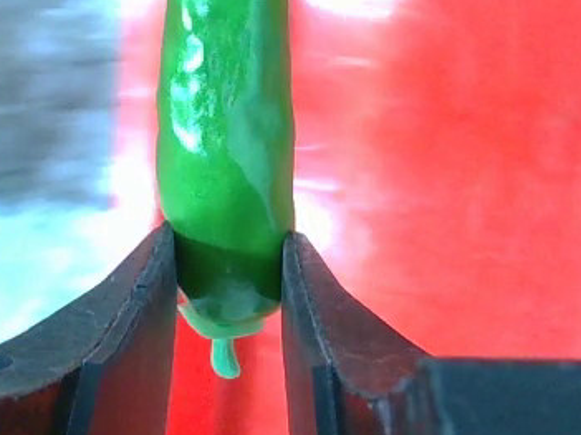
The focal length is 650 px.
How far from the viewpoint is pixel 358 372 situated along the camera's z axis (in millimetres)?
73

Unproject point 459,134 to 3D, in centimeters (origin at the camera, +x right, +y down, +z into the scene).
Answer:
(6.7, -3.3, 26.1)

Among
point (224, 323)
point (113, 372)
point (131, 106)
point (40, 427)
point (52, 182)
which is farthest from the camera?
point (52, 182)

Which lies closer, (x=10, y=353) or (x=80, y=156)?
(x=10, y=353)

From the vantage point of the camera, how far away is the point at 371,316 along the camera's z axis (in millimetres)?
96

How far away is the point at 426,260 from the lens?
27.7 cm

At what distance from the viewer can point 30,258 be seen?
334mm

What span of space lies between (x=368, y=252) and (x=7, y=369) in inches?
8.68

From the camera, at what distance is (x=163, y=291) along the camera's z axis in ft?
0.343

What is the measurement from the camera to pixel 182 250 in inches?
5.46

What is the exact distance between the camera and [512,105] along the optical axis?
25.4 cm

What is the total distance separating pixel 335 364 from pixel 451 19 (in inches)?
8.15

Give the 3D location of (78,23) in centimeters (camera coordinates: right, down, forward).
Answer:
(-10.0, -9.2, 29.7)

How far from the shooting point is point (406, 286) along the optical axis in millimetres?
282

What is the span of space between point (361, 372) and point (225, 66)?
72 millimetres

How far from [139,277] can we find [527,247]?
0.195 m

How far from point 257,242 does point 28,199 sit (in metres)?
0.227

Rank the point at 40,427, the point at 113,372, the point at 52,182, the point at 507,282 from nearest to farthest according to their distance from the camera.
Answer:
the point at 40,427, the point at 113,372, the point at 507,282, the point at 52,182

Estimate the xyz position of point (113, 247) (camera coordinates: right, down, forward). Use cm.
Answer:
(-8.8, 1.5, 32.0)

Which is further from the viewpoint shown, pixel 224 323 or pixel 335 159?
pixel 335 159

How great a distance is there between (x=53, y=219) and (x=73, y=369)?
0.271 metres

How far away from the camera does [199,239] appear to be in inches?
5.39

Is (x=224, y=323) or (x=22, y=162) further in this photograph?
(x=22, y=162)
